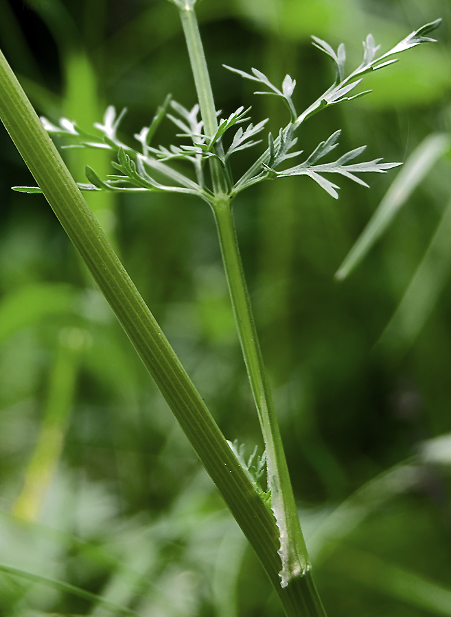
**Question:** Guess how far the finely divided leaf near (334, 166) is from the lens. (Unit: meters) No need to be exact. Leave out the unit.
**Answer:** 0.16

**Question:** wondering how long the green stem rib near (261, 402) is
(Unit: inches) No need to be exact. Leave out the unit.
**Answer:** 3

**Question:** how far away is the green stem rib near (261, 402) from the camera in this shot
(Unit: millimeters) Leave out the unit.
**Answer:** 147

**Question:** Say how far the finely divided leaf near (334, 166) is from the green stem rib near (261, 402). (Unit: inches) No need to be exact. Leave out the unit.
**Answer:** 2

